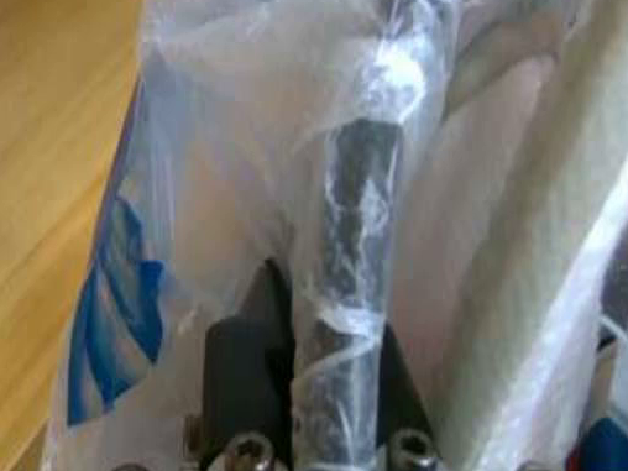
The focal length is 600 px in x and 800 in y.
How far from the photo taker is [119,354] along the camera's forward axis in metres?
0.142

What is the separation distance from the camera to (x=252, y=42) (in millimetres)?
118

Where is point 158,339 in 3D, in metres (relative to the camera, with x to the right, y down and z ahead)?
(-0.036, 0.018, 0.139)

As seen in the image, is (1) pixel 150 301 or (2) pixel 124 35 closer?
(1) pixel 150 301

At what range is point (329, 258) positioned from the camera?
9.9 cm

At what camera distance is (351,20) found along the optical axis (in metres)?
0.110

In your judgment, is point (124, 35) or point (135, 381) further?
point (124, 35)

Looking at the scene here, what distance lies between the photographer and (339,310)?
9.8cm

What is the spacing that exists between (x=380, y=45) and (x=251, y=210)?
0.037m

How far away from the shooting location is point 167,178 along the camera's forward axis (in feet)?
0.439

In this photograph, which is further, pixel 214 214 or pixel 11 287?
pixel 11 287

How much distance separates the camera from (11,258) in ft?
1.099

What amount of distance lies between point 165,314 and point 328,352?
0.181 ft

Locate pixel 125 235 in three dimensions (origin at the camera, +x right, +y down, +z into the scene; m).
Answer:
(-0.045, 0.000, 0.140)

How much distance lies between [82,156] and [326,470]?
331mm

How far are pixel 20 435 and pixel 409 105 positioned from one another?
0.269 metres

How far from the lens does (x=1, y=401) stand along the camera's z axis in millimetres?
298
